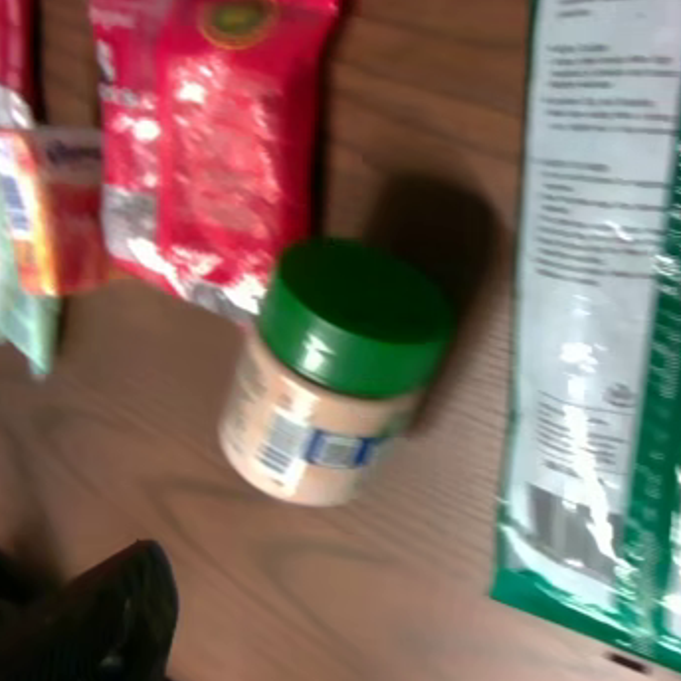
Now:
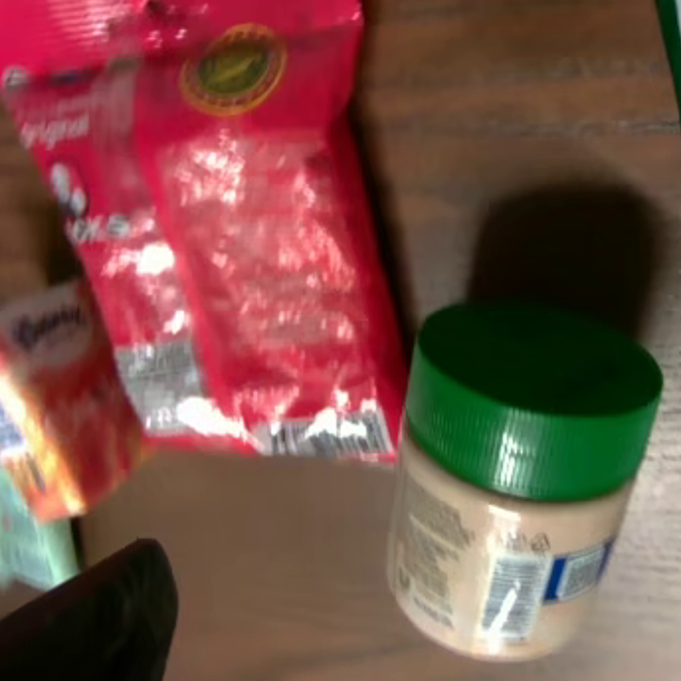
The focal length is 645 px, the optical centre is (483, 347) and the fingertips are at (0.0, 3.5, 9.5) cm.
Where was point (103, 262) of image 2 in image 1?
[114, 120]
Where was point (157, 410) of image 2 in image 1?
[119, 239]
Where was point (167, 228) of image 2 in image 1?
[161, 112]
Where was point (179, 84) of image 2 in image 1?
[197, 14]
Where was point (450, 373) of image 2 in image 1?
[285, 278]
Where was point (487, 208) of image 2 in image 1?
[389, 178]
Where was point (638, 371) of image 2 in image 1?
[430, 322]
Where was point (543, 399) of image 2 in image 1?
[343, 317]
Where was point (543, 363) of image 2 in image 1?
[362, 296]
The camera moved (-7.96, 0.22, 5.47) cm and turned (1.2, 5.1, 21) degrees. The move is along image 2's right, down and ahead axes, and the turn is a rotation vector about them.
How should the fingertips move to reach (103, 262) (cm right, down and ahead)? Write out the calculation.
Match in image 1: (114, 120)
Lens distortion: small
Without the rotation = (114, 120) rotated by (-1.2, -5.1, -21) degrees = (-23, 287)
Shift in x = -23 − 103 = -126 px
Pixels from centre = -23 − 483 = -506 px
Depth = (focal length × move right − pixels from centre × move ahead) / shift = (645 × (-7.96) − (-506) × 5.47) / (-126) = (-5134.2 − (-2767.82)) / (-126) = -2366.38 / (-126) = 18.8 cm
Right of the camera = (x − centre x) × depth / focal length = (103 − 483) × 18.8 / 645 = -11.1 cm
Down from the camera = (y − centre y) × depth / focal length = (262 − 347) × 18.8 / 645 = -2.5 cm
Offset = (right, down, depth) − fingertips = (-11.1, -2.5, 18.8) − (0.0, 3.5, 9.5) = (-11.1, -6.0, 9.3) cm
If I closed now, would that point be between the fingertips? no
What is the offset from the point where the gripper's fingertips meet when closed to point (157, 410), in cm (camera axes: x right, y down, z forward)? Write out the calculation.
Match in image 1: (119, 239)
Lens distortion: small
Without the rotation = (119, 239) rotated by (-1.2, -5.1, -21) degrees = (27, 403)
Shift in x = 27 − 157 = -130 px
Pixels from centre = 27 − 483 = -456 px
Depth = (focal length × move right − pixels from centre × move ahead) / shift = (645 × (-7.96) − (-456) × 5.47) / (-130) = (-5134.2 − (-2494.32)) / (-130) = -2639.88 / (-130) = 20.3 cm
Right of the camera = (x − centre x) × depth / focal length = (157 − 483) × 20.3 / 645 = -10.3 cm
Down from the camera = (y − centre y) × depth / focal length = (410 − 347) × 20.3 / 645 = 2.0 cm
Offset = (right, down, depth) − fingertips = (-10.3, 2.0, 20.3) − (0.0, 3.5, 9.5) = (-10.3, -1.5, 10.8) cm
If I closed now, would that point be between the fingertips? no
